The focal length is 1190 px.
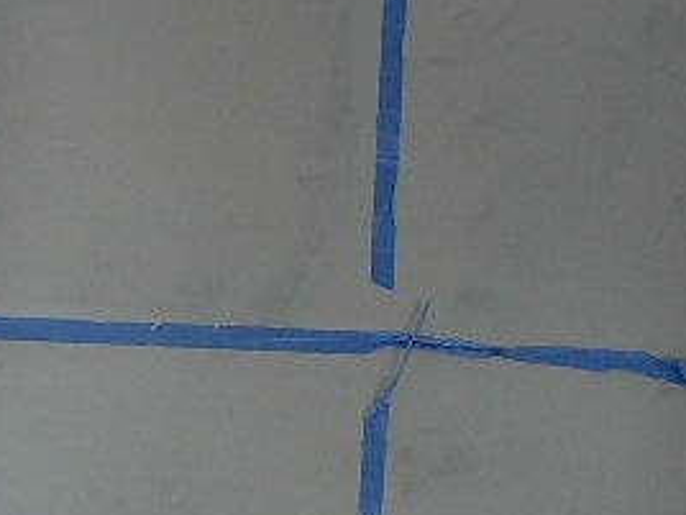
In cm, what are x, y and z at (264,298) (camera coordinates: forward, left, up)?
(50.4, 3.3, -1.7)

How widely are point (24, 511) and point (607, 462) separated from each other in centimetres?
25.0

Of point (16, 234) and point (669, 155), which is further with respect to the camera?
point (669, 155)

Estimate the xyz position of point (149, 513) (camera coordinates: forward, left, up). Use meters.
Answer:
(0.494, 0.081, -0.109)

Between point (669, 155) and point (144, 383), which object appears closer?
point (144, 383)

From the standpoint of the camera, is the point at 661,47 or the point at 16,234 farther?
the point at 661,47

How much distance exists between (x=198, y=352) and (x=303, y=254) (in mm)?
61

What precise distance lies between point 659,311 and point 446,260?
0.093 metres

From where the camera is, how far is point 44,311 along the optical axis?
1.606 ft

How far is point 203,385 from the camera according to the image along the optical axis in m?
0.499

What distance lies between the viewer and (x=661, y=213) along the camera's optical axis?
0.530m

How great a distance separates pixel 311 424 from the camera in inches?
19.91

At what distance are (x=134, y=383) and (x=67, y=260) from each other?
0.059 metres

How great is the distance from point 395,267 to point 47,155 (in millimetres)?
154

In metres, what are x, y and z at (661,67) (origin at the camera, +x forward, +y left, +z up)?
(0.531, -0.132, 0.079)

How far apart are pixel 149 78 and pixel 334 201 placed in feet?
0.305

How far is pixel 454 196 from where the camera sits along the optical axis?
0.517 metres

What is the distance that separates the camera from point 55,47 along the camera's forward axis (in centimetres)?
49.2

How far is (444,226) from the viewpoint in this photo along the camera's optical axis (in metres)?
0.516

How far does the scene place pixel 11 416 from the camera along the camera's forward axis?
1.596 feet

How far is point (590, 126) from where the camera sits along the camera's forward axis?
1.725 ft
